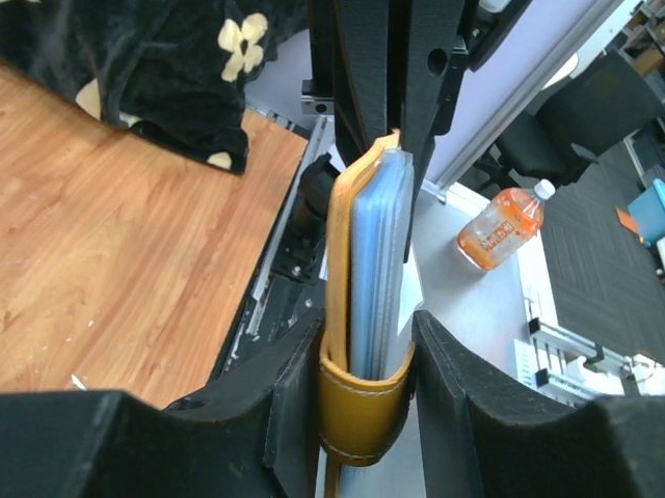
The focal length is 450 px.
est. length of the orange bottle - 201 mm
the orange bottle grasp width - 94 mm
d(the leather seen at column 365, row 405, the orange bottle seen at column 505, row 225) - 726 mm
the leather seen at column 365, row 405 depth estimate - 115 mm
